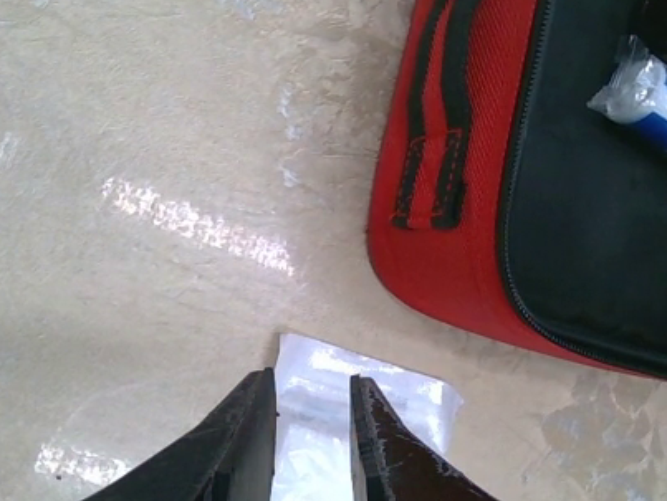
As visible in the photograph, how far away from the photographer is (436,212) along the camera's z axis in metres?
0.223

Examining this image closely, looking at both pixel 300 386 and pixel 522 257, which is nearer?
pixel 300 386

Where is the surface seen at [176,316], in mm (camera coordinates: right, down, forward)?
(-58, 24, 238)

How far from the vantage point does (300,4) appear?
25.7cm

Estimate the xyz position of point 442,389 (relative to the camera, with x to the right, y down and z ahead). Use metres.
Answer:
(0.049, 0.063, 0.288)

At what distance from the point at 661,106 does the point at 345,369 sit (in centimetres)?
19.0

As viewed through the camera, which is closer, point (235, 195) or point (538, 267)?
point (235, 195)

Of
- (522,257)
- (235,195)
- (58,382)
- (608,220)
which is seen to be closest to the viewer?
(58,382)

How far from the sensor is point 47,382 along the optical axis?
0.219 metres

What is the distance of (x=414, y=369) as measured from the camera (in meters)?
0.284

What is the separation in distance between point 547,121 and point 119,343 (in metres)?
0.218

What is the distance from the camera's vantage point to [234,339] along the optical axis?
24.8cm

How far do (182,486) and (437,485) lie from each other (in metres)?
0.033

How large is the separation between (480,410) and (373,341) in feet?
0.228

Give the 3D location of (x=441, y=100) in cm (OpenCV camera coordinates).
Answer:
(3.8, -5.3, 22.9)

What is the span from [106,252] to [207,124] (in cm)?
5.9

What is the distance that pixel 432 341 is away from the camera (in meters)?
0.288

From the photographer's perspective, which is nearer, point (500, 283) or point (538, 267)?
point (500, 283)

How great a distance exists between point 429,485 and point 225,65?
0.648ft

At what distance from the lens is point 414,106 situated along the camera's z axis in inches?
9.66

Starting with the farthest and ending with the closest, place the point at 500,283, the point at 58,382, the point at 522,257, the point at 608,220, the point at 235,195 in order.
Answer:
the point at 608,220 > the point at 522,257 > the point at 235,195 > the point at 58,382 > the point at 500,283

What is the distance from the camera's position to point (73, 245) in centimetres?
22.2

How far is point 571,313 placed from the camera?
0.321 m
